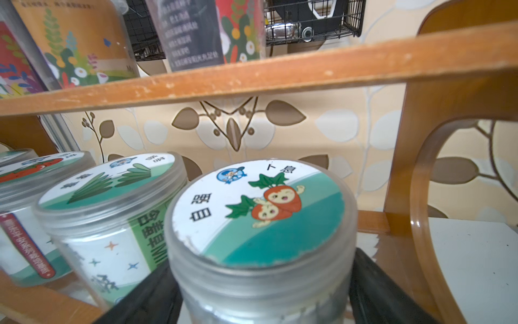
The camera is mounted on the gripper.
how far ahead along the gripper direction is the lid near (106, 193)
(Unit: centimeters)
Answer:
For the fingertips to be even with the lid near (106, 193), the arm must advance 2.1 cm.
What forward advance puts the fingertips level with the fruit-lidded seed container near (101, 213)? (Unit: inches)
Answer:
The approach depth from the fingertips to the fruit-lidded seed container near (101, 213) is about 0.4 in.
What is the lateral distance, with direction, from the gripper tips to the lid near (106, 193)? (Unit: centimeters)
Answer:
Seen from the wrist camera, the lid near (106, 193) is offset from the fingertips by 9.1 cm left.
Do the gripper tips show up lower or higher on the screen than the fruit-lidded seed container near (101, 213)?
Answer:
The gripper tips are lower in the 2D image.
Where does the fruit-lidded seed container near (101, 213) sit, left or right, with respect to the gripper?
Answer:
With the gripper as reference, the fruit-lidded seed container near (101, 213) sits to the left.
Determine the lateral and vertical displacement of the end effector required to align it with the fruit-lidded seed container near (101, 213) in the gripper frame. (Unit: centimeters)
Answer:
In the tool frame, pointing the fingers straight at the fruit-lidded seed container near (101, 213) calls for a shift of 8.8 cm left and 2.0 cm up.
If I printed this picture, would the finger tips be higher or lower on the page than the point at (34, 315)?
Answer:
The finger tips are higher in the picture.
